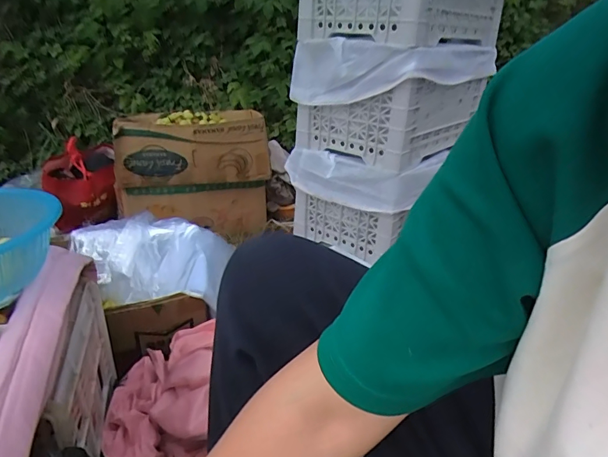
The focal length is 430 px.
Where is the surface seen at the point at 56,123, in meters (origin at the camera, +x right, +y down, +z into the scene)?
(-1.143, -0.486, 1.974)

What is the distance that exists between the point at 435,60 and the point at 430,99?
93 mm

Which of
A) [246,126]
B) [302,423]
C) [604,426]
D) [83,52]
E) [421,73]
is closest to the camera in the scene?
[604,426]

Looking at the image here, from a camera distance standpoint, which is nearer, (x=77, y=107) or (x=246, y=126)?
(x=246, y=126)

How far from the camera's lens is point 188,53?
7.156ft

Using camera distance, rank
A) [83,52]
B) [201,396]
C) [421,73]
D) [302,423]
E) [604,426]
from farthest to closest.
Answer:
[83,52] → [421,73] → [201,396] → [302,423] → [604,426]

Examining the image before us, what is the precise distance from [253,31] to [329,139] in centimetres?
136.4

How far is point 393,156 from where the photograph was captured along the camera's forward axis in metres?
0.874

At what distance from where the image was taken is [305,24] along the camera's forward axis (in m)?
0.924

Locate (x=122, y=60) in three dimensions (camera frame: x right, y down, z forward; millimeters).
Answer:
(-863, -796, 2032)

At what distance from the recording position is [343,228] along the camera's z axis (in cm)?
104.7

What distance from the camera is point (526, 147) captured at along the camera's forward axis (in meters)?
0.186

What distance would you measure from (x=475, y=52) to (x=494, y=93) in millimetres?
898

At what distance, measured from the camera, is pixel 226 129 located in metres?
1.471

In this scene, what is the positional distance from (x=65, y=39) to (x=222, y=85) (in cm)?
74.4

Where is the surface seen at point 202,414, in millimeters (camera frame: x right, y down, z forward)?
(-153, 281, 645)

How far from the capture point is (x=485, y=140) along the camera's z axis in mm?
207

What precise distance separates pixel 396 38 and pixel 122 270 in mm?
851

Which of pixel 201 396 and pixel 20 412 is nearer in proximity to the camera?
pixel 20 412

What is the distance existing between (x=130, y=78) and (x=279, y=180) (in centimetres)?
96.4

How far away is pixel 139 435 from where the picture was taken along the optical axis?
682mm

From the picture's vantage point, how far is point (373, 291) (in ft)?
0.872

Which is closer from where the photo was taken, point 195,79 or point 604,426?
point 604,426
